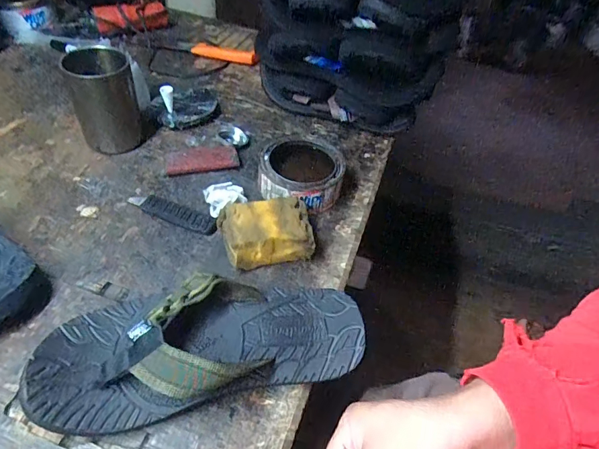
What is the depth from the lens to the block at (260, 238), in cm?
43.8
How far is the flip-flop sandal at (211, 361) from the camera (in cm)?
34.1
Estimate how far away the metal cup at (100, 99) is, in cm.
50.9
